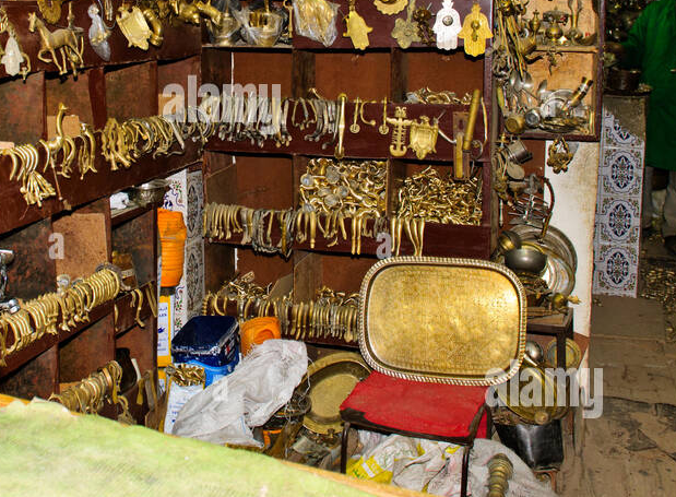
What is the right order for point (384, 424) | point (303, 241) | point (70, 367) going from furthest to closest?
point (303, 241), point (70, 367), point (384, 424)

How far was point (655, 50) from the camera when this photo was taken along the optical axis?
338 inches

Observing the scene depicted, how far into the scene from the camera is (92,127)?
14.4 feet

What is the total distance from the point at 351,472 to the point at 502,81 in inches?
98.7

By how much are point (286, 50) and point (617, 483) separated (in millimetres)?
3207

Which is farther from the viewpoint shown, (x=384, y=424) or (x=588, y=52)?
(x=588, y=52)

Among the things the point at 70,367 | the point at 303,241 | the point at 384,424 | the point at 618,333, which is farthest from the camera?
the point at 618,333

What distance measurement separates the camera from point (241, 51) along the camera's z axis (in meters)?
6.00

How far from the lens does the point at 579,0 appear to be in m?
5.95

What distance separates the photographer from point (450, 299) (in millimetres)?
4279

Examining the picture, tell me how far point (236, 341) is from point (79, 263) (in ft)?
4.11

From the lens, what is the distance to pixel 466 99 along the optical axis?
5.40m

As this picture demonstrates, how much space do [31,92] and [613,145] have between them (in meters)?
5.55

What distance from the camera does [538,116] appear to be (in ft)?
19.2

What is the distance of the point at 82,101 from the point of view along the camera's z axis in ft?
14.2

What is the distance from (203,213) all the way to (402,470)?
2070 mm

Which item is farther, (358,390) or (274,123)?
(274,123)

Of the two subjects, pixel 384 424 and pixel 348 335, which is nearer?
pixel 384 424

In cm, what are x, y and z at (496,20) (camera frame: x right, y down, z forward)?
(91, -133, 513)

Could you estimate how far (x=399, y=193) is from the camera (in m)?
5.59

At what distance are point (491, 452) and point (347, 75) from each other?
2621mm

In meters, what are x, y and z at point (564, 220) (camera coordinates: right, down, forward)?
(1.56, -0.22, 6.44)

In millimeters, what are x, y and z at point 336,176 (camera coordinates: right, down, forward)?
(-14, -460, 5581)
